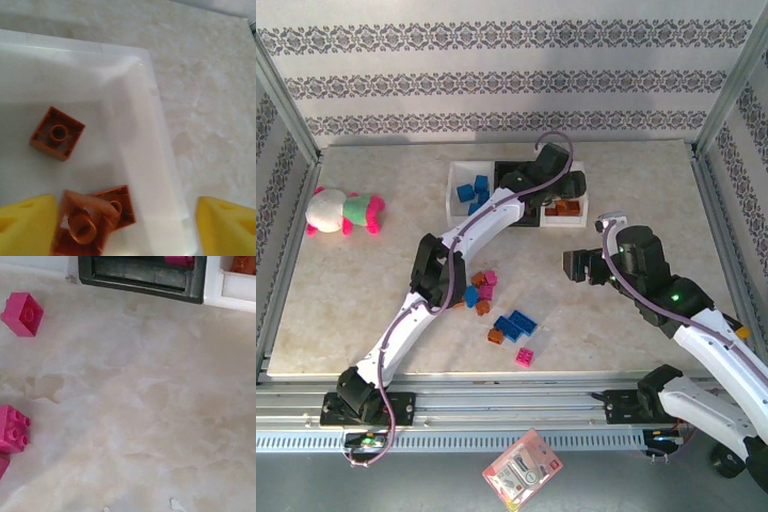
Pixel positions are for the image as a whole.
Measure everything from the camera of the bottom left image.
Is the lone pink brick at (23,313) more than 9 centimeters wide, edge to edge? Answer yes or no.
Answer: No.
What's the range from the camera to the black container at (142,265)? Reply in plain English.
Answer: About 35.2 centimeters from the camera.
